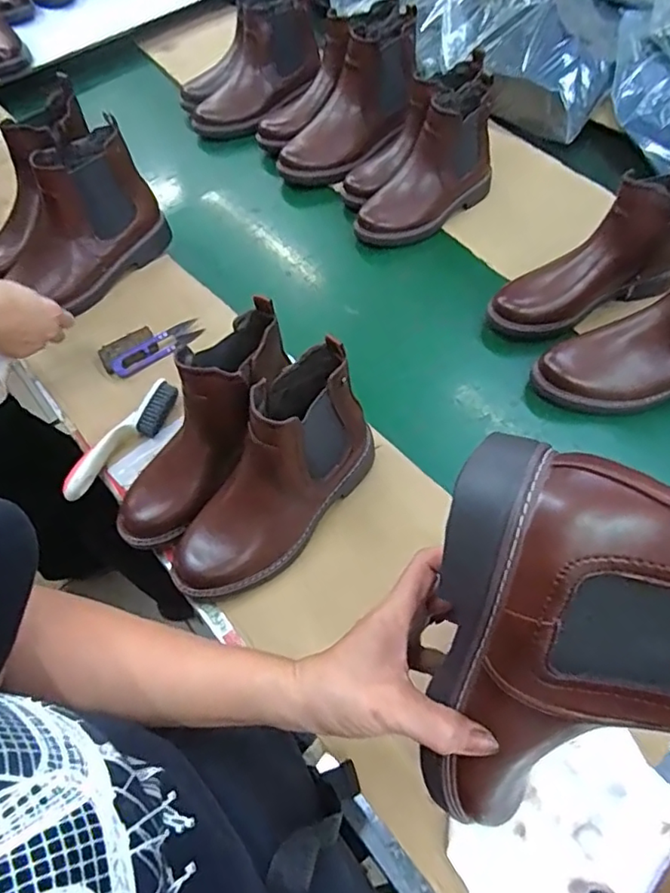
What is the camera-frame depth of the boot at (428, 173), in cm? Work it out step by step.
Opposite edges: (485, 74), (374, 247)
True span across the view: about 29.7 cm
Apparent span = sqrt((485 - 374)^2 + (247 - 74)^2) = 206 px
Focal length: about 570 px
Depth = focal length * true span / apparent span = 570 * 29.7 / 206 = 82.2 cm
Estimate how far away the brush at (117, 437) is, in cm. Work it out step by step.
Opposite edges: (176, 387), (65, 499)
True span across the view: about 17.5 cm
Apparent span = sqrt((176 - 65)^2 + (499 - 387)^2) = 158 px
Depth = focal length * true span / apparent span = 570 * 17.5 / 158 = 63.1 cm
